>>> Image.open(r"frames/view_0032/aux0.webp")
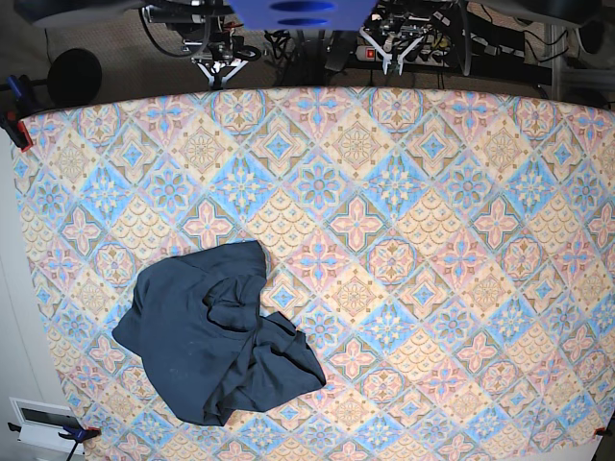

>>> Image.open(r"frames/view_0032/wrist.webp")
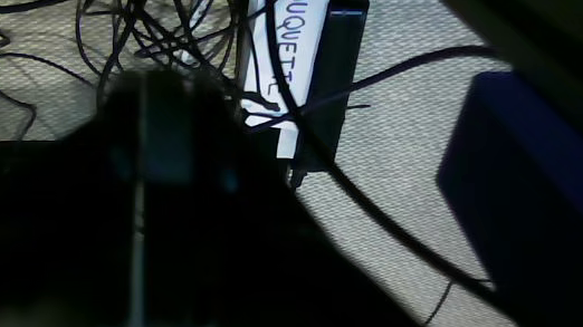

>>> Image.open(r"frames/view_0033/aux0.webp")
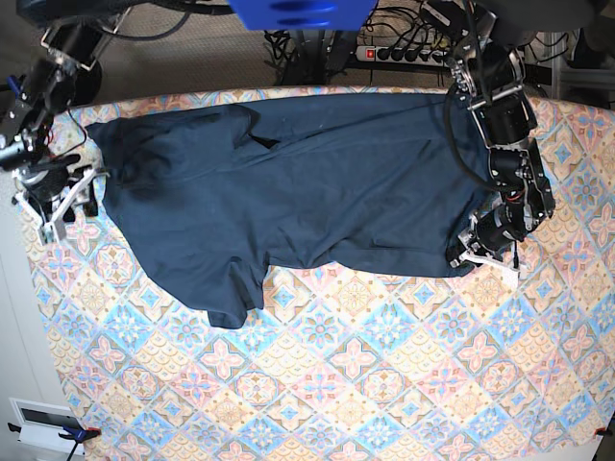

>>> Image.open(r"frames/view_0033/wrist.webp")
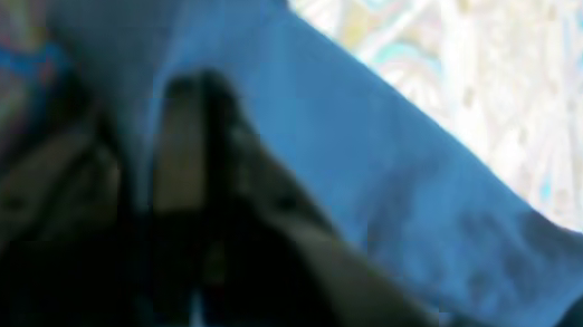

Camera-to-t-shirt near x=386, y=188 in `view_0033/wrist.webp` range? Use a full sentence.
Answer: From where the picture was taken, the t-shirt near x=386, y=188 in `view_0033/wrist.webp` is about 180 mm away.
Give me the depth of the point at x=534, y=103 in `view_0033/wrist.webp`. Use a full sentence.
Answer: The point at x=534, y=103 in `view_0033/wrist.webp` lies at roughly 266 mm from the camera.
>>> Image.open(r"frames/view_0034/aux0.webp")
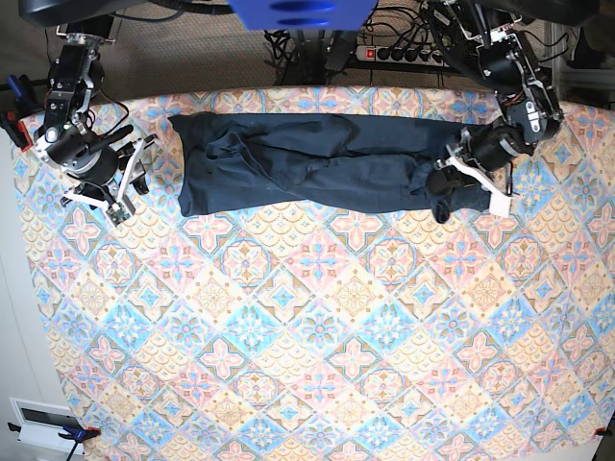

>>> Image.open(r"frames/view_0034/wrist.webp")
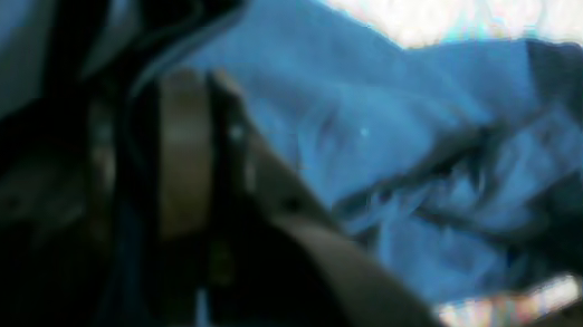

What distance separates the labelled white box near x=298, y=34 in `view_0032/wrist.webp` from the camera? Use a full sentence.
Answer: The labelled white box near x=298, y=34 in `view_0032/wrist.webp` has a depth from the camera of 580 mm.
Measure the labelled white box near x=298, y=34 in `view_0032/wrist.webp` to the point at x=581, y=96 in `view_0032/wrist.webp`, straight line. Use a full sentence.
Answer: The Euclidean distance from the labelled white box near x=298, y=34 in `view_0032/wrist.webp` to the point at x=581, y=96 in `view_0032/wrist.webp` measures 422 mm.
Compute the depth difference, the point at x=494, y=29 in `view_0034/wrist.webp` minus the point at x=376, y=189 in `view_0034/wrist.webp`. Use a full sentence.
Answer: With the point at x=376, y=189 in `view_0034/wrist.webp` set to zero depth, the point at x=494, y=29 in `view_0034/wrist.webp` sits at 143 mm.
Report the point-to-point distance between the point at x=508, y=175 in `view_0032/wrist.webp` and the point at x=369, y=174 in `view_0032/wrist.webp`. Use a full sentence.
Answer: distance from the point at x=508, y=175 in `view_0032/wrist.webp` to the point at x=369, y=174 in `view_0032/wrist.webp` is roughly 585 mm
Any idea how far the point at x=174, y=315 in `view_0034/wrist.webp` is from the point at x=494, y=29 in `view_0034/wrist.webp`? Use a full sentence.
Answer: The distance from the point at x=174, y=315 in `view_0034/wrist.webp` to the point at x=494, y=29 in `view_0034/wrist.webp` is 348 mm.
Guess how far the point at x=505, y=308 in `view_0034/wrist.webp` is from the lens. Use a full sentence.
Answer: The camera is separated from the point at x=505, y=308 in `view_0034/wrist.webp` by 426 mm.
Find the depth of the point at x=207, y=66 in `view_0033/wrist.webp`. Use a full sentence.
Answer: The estimated depth of the point at x=207, y=66 in `view_0033/wrist.webp` from the camera is 116 mm.
